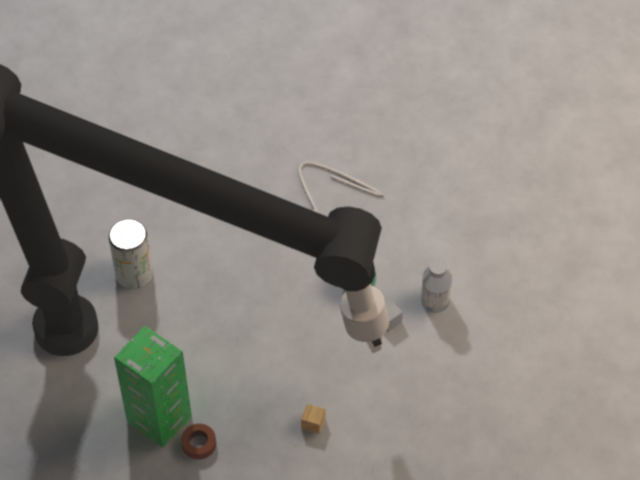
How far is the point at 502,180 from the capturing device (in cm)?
321.0

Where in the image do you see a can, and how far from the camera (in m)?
[131, 254], 2.993 m

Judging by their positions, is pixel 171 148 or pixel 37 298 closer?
pixel 37 298

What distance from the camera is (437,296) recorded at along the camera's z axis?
3006 mm

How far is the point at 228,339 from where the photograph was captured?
3.022 meters

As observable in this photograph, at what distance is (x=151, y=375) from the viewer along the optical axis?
274.2 centimetres

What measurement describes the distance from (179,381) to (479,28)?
102.2 centimetres

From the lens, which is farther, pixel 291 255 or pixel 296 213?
pixel 291 255

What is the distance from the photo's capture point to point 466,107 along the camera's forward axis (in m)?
3.308

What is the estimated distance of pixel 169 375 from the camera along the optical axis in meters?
2.772

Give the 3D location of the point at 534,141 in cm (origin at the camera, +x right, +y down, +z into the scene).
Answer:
(39.4, -18.1, 326.0)

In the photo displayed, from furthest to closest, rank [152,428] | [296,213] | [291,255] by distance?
[291,255] > [152,428] > [296,213]

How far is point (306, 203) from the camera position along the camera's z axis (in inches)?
125.38

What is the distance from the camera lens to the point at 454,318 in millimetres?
3042

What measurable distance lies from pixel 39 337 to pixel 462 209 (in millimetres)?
782

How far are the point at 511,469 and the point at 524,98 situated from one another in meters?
0.779

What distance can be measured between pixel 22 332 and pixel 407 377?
0.662 metres

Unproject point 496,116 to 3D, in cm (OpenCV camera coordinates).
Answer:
(32.8, -22.9, 329.5)
